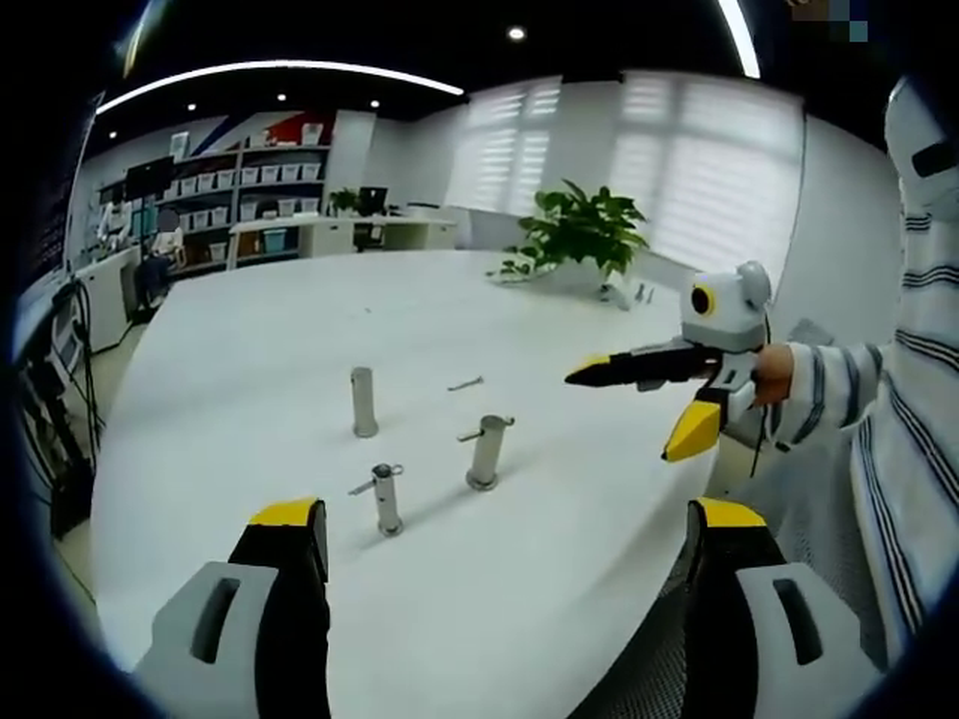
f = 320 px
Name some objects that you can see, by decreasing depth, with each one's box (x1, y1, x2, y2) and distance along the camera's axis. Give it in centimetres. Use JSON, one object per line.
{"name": "white storage bin", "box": [277, 199, 297, 217], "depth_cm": 354.4}
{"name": "white storage bin", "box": [280, 163, 300, 183], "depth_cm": 330.8}
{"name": "black monitor", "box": [357, 187, 388, 217], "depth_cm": 311.2}
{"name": "white window blind", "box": [447, 78, 560, 216], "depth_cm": 307.6}
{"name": "white desk", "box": [228, 214, 457, 270], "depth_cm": 230.7}
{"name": "green potted plant", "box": [488, 180, 647, 283], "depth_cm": 85.5}
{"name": "metal cylinder", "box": [351, 367, 378, 437], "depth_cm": 25.2}
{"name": "metal cylinder", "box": [466, 415, 512, 491], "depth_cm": 24.8}
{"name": "white desk", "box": [91, 252, 713, 719], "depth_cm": 22.1}
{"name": "metal cylinder", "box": [372, 464, 403, 536], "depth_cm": 19.1}

